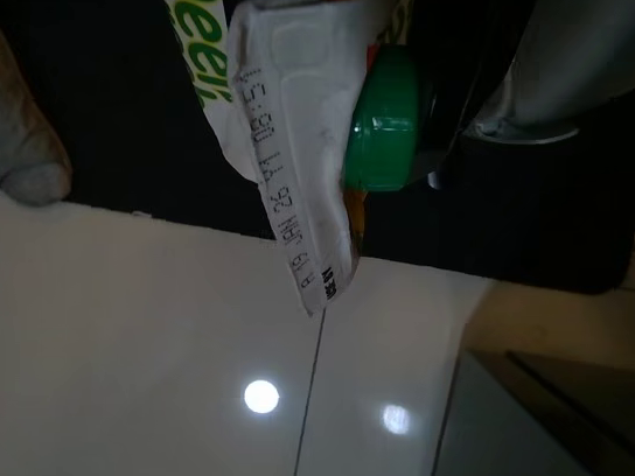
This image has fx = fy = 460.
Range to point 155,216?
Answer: It's about 66.6 centimetres away.
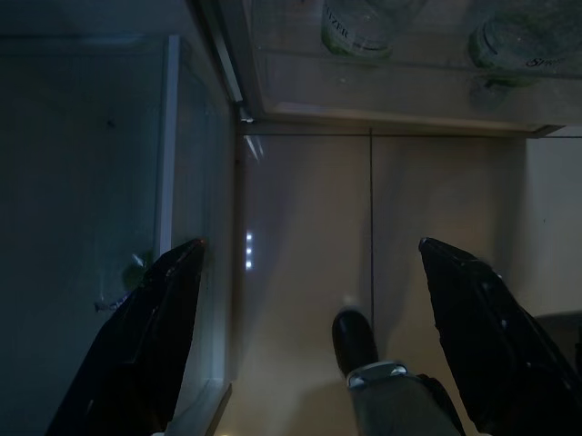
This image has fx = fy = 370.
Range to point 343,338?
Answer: It's about 62.0 centimetres away.
